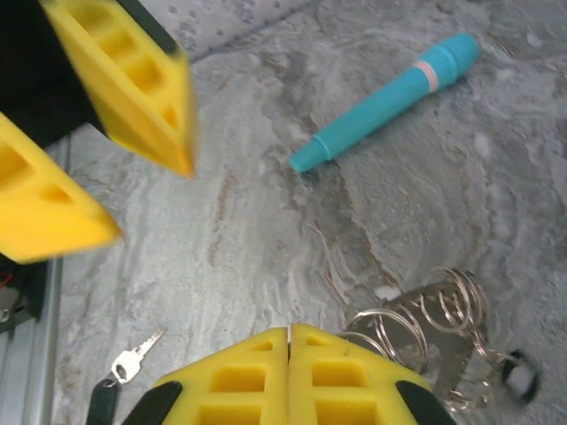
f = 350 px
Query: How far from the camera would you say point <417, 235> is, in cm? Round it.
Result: 29 centimeters.
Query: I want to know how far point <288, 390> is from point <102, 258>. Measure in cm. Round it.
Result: 38 centimeters.
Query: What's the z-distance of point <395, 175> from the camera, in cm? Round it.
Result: 33 centimeters.
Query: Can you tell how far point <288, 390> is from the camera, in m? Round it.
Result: 0.06 meters.
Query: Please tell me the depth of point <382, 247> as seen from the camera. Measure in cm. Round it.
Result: 29 centimeters.
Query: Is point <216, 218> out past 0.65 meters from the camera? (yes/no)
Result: No.
